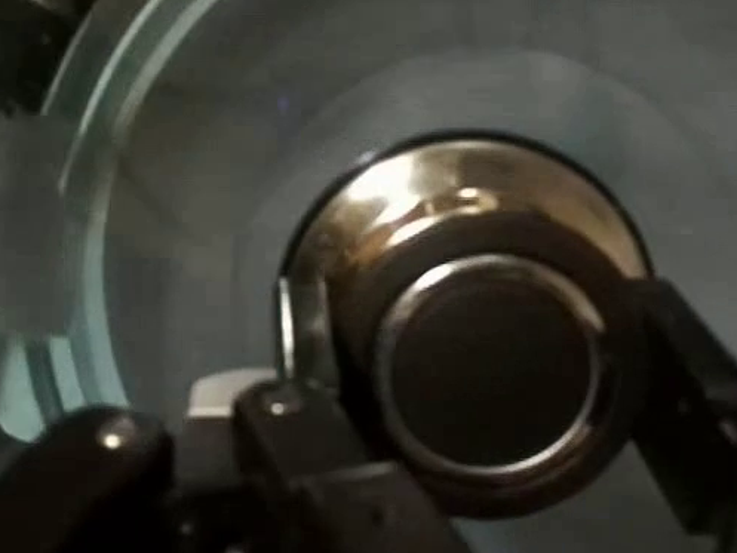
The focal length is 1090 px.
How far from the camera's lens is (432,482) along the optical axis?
156 mm

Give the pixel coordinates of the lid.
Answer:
(463, 61)

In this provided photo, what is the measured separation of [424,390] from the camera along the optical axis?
0.153 metres

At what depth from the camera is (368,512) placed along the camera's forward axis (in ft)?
0.323

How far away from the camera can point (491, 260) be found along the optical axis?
0.500 feet

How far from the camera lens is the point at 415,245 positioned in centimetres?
15.3

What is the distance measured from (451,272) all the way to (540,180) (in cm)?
2.4

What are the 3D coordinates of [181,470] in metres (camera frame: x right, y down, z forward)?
(-0.021, 0.022, 0.120)

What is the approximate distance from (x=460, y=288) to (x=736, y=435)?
40 mm

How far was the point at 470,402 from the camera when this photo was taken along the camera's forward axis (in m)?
0.154

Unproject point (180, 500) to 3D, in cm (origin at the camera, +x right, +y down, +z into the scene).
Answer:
(-2.0, 2.4, 11.5)

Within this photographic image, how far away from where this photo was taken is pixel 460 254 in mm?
153

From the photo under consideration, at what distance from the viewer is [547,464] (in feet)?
0.511
